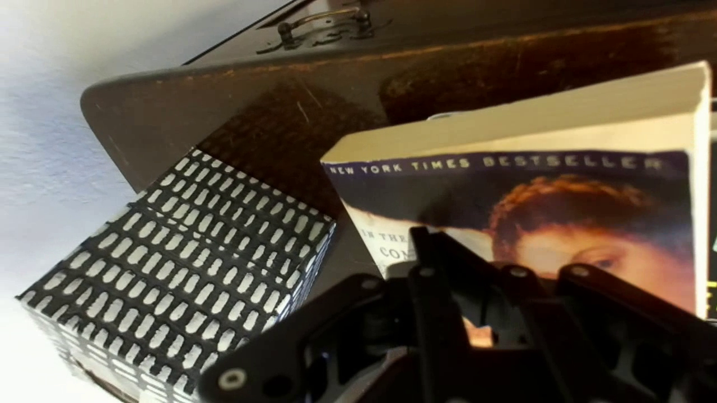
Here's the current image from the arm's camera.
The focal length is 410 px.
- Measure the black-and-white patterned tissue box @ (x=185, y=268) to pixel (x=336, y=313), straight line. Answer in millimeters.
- Close to 153 millimeters.
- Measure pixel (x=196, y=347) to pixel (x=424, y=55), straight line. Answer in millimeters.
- Close to 178 millimeters.
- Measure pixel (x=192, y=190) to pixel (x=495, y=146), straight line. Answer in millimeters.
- Close to 195 millimeters.
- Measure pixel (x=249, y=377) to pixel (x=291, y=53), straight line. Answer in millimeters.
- Close to 174 millimeters.
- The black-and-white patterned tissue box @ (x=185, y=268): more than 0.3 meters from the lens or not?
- No.
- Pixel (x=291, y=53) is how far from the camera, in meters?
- Close to 0.214 meters.
